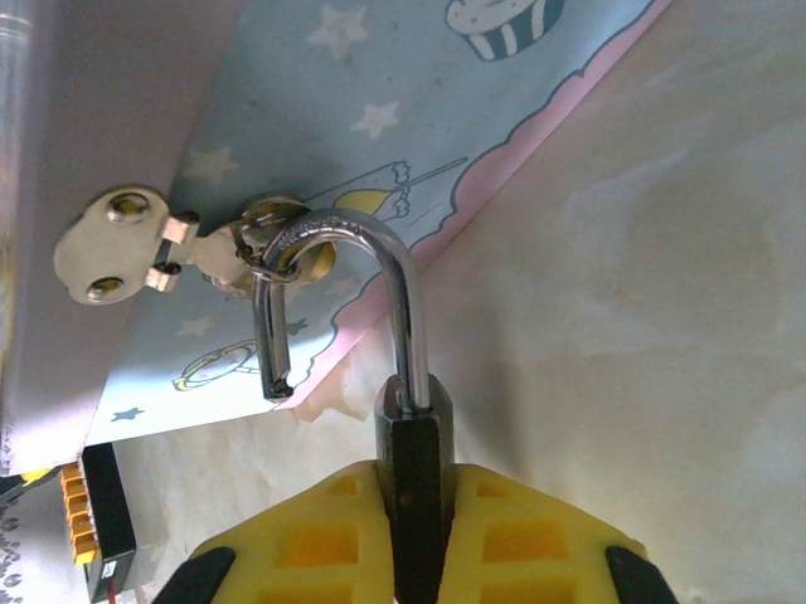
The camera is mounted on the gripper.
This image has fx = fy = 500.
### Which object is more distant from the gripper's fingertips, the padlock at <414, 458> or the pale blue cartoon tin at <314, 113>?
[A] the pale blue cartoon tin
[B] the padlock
[A] the pale blue cartoon tin

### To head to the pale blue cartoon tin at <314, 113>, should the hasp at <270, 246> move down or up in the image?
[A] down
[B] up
[B] up

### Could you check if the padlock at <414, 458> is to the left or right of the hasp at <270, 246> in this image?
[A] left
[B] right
[B] right

